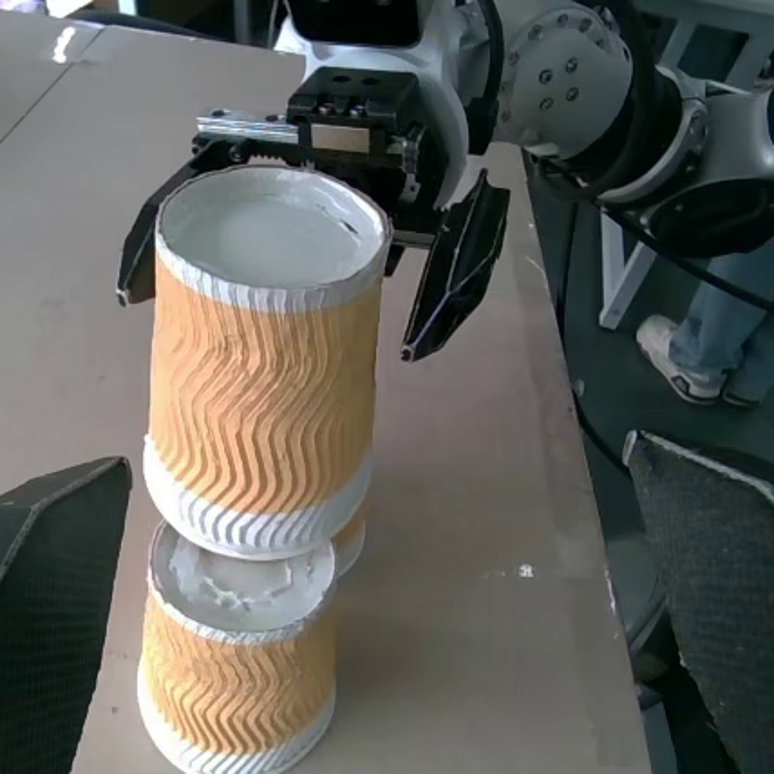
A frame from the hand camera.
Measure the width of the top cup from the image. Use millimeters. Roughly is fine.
52 mm

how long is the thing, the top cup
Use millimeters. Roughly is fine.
99 mm

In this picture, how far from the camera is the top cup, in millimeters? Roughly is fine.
159 mm

